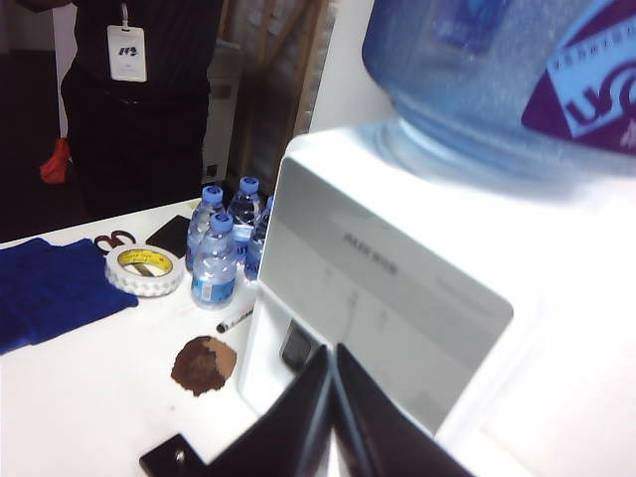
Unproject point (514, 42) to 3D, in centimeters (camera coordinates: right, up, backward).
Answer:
(11.1, 11.4, -26.4)

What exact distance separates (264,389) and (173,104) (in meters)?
0.763

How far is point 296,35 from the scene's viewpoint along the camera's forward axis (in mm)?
1809

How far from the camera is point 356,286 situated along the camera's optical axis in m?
0.375

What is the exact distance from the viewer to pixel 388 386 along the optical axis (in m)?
0.385

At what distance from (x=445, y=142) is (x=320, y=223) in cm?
11.9

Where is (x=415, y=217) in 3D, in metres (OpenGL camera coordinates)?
(0.067, 0.015, -0.328)

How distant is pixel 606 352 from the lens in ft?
1.711

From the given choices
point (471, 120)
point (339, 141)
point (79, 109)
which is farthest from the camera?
point (79, 109)

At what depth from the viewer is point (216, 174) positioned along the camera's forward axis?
7.176 feet

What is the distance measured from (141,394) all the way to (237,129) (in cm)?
178.0

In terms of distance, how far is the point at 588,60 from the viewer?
0.249 m

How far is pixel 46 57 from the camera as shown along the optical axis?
3197 millimetres

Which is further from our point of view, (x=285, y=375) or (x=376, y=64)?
(x=285, y=375)

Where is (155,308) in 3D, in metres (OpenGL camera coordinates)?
(-0.258, -0.109, -0.697)

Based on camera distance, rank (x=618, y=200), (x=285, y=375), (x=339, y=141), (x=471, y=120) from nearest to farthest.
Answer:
1. (x=471, y=120)
2. (x=339, y=141)
3. (x=618, y=200)
4. (x=285, y=375)

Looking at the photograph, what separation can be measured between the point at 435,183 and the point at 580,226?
120mm

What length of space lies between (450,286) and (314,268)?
133 mm

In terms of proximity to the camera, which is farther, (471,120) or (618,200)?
(618,200)

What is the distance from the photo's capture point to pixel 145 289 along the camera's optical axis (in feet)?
2.251

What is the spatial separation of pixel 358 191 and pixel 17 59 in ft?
12.254

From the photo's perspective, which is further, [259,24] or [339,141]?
[259,24]

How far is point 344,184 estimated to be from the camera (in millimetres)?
354
